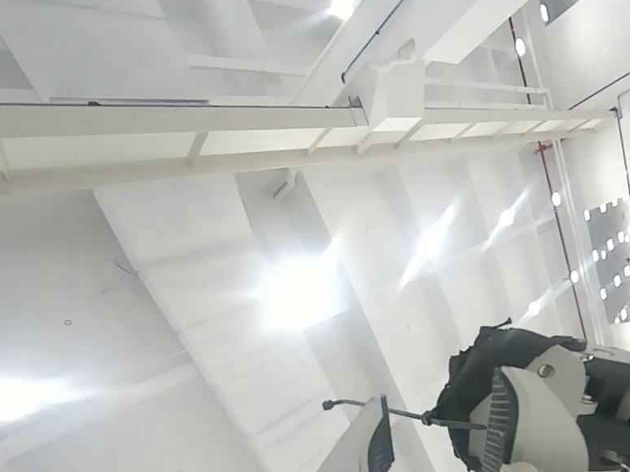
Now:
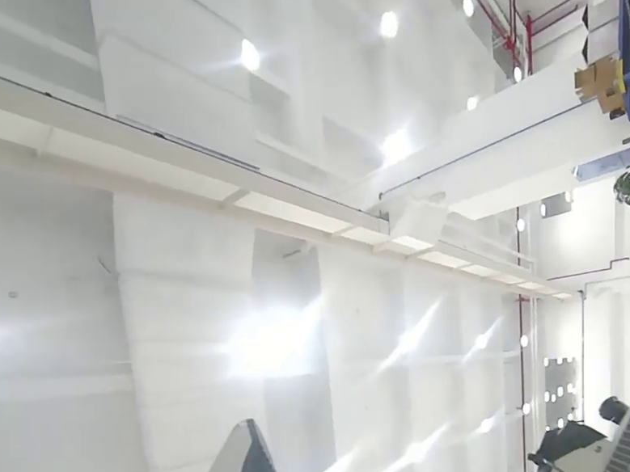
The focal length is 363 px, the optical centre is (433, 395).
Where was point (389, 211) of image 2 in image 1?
[359, 93]
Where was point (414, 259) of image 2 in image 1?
[405, 144]
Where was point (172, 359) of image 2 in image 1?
[217, 337]
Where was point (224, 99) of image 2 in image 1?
[138, 28]
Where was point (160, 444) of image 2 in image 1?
[241, 415]
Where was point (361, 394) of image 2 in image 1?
[399, 316]
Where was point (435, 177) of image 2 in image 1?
[399, 20]
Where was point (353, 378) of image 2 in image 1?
[386, 302]
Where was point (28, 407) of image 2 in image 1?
[128, 414]
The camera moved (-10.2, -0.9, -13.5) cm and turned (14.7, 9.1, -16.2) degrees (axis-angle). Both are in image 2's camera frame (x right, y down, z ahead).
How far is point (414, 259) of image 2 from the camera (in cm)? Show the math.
Same point in image 1: (405, 144)
Lens distortion: small
Without the rotation = (405, 144) rotated by (-14.7, -9.1, 16.2) degrees = (405, 255)
Disparity in x = 405 − 414 = -9 px, too small to triangulate
Estimated depth ≈ 612.9 cm
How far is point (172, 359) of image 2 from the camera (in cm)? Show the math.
Same point in image 1: (217, 337)
Lens distortion: small
Without the rotation = (217, 337) rotated by (-14.7, -9.1, 16.2) degrees = (154, 357)
Disparity in x = 154 − 172 = -18 px
Pixels from centre = 154 − 433 = -279 px
Depth = (focal length × move right − pixels from centre × move ahead) / disparity = (363 × (-10.2) − (-279) × (-13.5)) / (-18) = (-3702.6 − 3766.5) / (-18) = -7469.1 / (-18) = 415.0 cm
